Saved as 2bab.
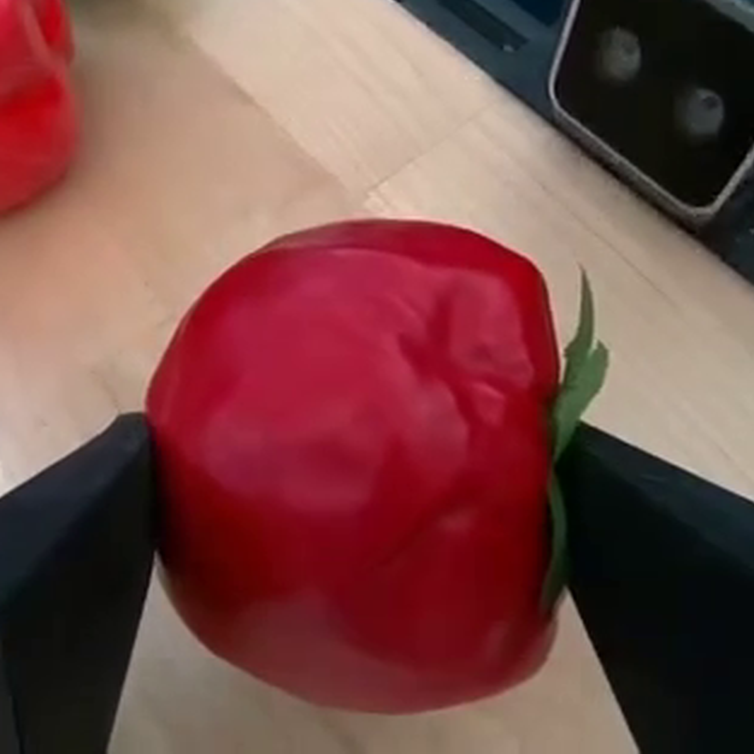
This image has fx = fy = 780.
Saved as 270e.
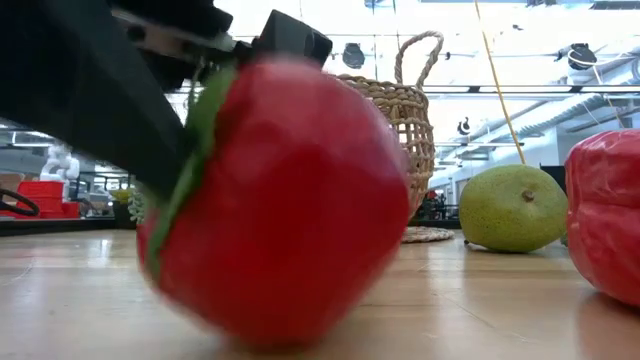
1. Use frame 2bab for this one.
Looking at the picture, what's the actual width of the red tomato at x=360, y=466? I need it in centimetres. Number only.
5.2
